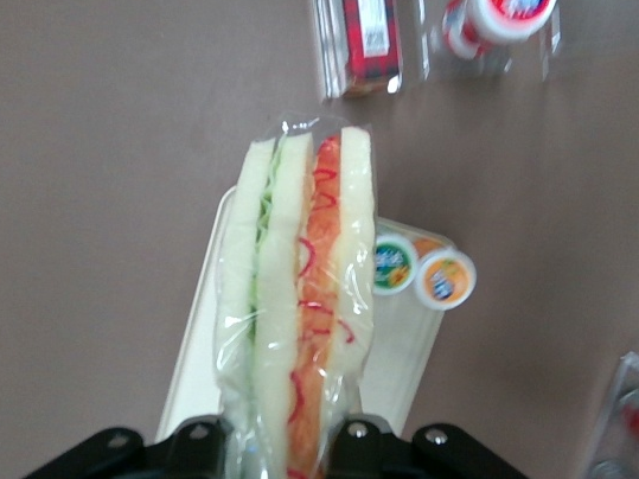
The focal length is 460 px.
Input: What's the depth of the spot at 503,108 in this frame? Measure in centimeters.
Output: 47.8 centimeters.
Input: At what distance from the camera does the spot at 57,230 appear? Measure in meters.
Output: 0.485 meters.
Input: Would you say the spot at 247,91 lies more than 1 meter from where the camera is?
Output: No.
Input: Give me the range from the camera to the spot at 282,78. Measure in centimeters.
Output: 46.4 centimeters.
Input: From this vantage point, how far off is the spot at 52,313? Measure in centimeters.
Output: 50.1 centimeters.
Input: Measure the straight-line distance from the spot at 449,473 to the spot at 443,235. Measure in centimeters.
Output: 42.5 centimeters.
